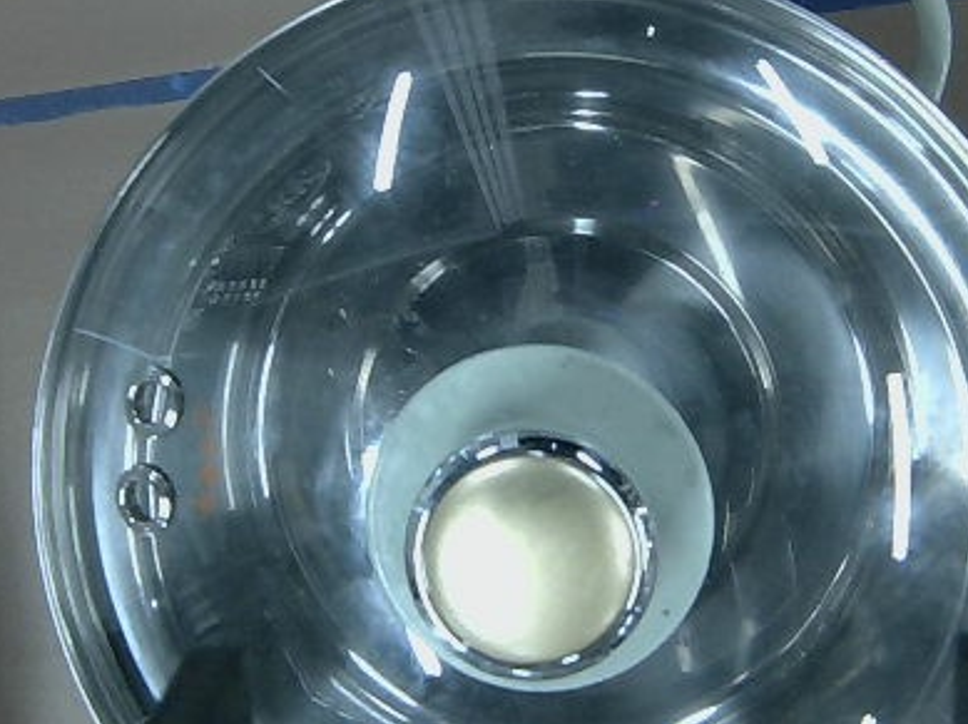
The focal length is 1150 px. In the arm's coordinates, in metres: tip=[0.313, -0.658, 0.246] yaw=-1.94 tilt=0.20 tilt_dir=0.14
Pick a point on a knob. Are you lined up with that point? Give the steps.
Knob: pixel (533, 563)
Where the gripper would land: (602, 605)
Gap right in the picture ≈ -0.011 m
Gap up in the picture ≈ 0.007 m
Picture right, in the arm's axes = (cos(yaw), sin(yaw)) = (cos(-1.94), sin(-1.94)) = (-0.361, -0.933)
Picture up, in the arm's axes = (-sin(yaw), cos(yaw)) = (0.933, -0.361)
Move = gap right × picture right + gap up × picture up = -0.011 × (-0.361, -0.933) + 0.007 × (0.933, -0.361) = (0.011, 0.008) m
New position = tip + move = (0.313, -0.658) + (0.011, 0.008) = (0.324, -0.650) m
Length of the move = √(0.011² + 0.008²) = 0.014 m
Lined up (within 0.02 m)? 0.014 < 0.02, so yes
